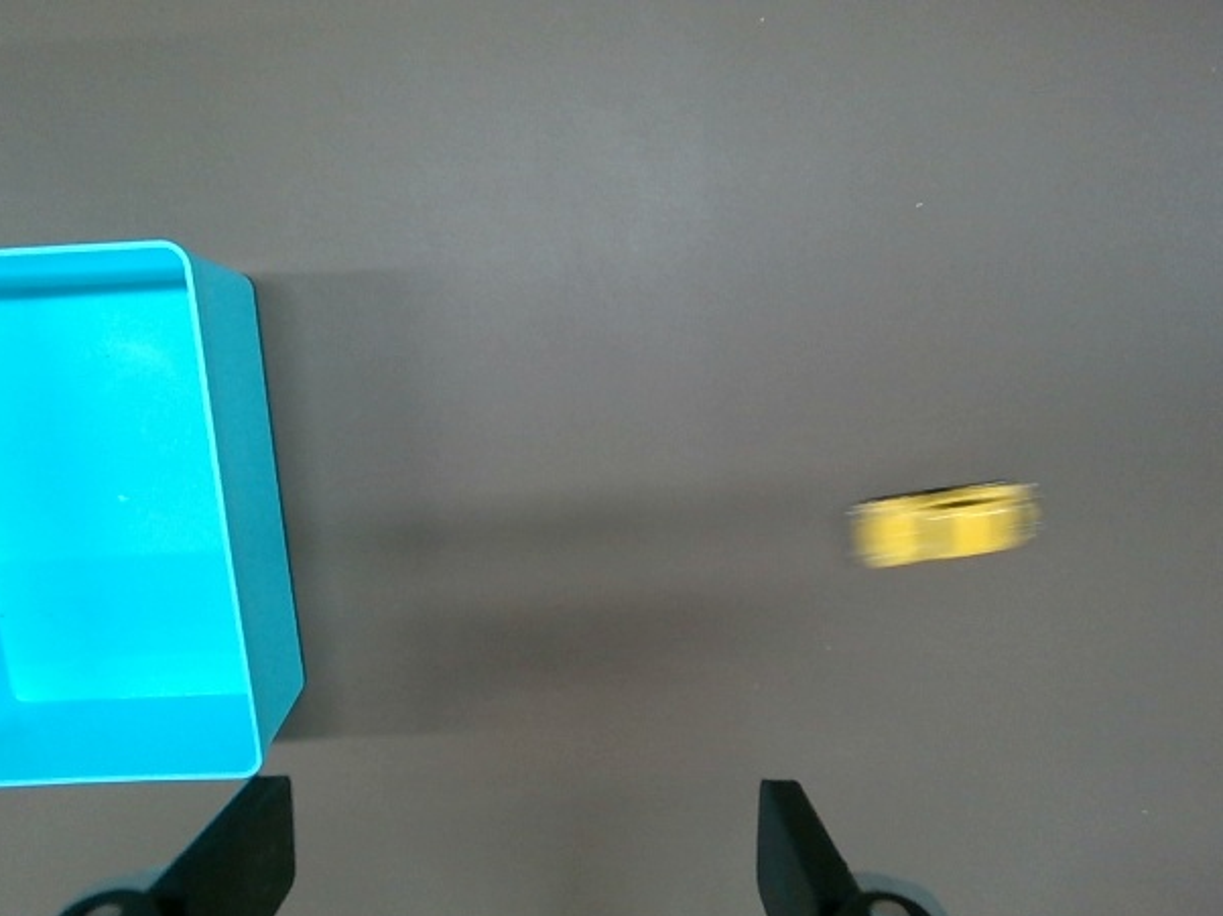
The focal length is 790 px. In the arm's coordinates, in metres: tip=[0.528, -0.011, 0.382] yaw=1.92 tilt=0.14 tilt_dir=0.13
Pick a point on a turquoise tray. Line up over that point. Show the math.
Turquoise tray: pixel (269, 527)
Going straight down, the gripper lands at: (581, 458)
Offset right in the image: about -0.209 m
Offset up in the image: about -0.038 m
Image right, in the arm's axes = (cos(yaw), sin(yaw)) = (cos(1.92), sin(1.92)) = (-0.342, 0.940)
Image up, in the arm's axes = (-sin(yaw), cos(yaw)) = (-0.940, -0.342)
Move = offset right * image right + offset up * image up = -0.209 * (-0.342, 0.940) + (-0.038) * (-0.940, -0.342) = (0.107, -0.183) m
Target = tip + move = (0.528, -0.011) + (0.107, -0.183) = (0.635, -0.194) m
Distance to move = sqrt(0.107^2 + (-0.183)^2) = 0.212 m
Lined up to begin with (within 0.02 m)? 0.212 >= 0.02, so no
